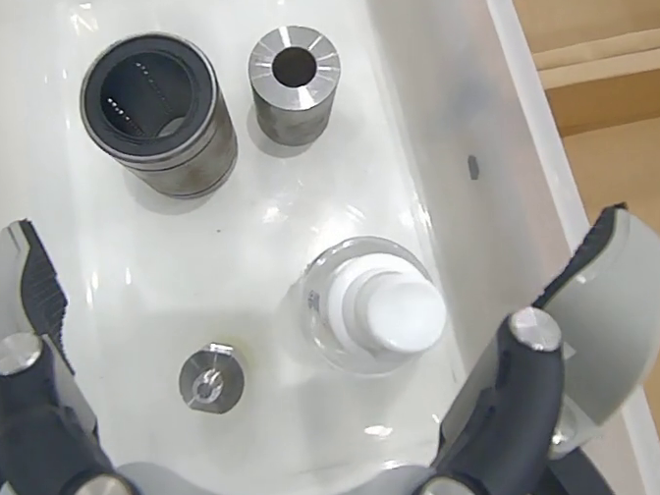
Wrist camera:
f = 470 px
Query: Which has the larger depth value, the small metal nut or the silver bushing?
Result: The silver bushing.
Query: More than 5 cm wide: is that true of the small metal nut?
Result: No.
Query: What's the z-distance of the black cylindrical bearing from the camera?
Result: Roughly 22.2 cm.
